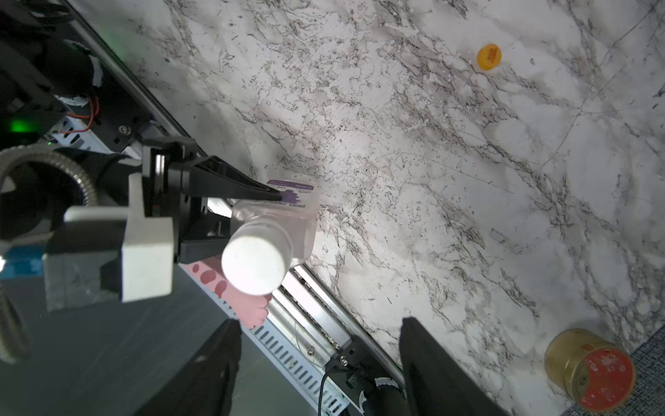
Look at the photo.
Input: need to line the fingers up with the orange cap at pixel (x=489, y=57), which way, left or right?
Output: right
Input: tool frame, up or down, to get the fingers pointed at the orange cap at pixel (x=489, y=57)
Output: up
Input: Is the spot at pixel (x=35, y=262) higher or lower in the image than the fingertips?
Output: higher
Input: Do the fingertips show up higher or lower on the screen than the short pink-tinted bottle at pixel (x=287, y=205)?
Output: lower
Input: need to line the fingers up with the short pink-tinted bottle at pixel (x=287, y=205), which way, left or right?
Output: left
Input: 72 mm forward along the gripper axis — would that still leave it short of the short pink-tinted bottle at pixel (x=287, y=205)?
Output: yep
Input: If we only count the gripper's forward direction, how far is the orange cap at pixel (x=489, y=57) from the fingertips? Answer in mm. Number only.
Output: 309
